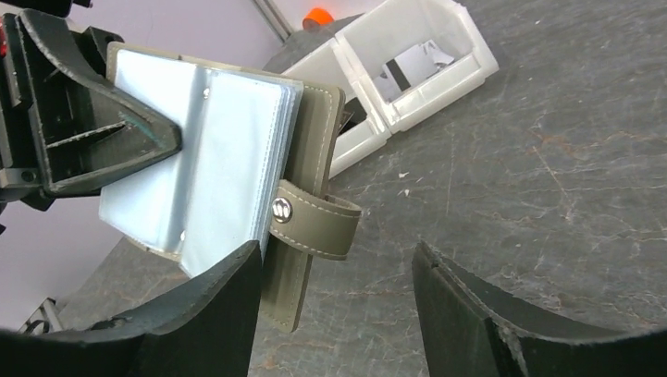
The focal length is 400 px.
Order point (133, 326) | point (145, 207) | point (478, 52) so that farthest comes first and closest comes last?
1. point (478, 52)
2. point (145, 207)
3. point (133, 326)

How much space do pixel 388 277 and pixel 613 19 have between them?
0.327 meters

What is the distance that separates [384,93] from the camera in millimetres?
496

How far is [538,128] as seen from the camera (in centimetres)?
34.3

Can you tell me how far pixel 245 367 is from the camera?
11.9 centimetres

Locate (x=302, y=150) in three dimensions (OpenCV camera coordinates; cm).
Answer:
(-1.2, -1.4, 15.2)

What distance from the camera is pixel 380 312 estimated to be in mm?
313

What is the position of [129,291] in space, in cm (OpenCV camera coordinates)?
(-28.5, 14.5, 55.8)

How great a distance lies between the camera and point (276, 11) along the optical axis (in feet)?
3.007

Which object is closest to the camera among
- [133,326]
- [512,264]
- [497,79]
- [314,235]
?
[133,326]

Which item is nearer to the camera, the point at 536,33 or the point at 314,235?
the point at 314,235

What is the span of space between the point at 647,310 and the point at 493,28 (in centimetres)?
37.0

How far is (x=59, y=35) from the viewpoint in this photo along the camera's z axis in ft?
0.742

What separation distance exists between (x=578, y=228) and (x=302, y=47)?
2.170 ft

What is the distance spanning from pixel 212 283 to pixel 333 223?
0.059 m

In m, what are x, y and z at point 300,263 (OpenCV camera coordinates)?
(-0.013, 0.030, 0.160)

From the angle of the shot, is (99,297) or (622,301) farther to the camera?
(99,297)

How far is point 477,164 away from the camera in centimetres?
35.6

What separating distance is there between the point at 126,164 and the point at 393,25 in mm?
409

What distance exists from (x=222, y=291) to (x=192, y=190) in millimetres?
103

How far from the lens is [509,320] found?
0.243 feet

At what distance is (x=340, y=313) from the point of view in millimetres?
334

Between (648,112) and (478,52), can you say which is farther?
(478,52)
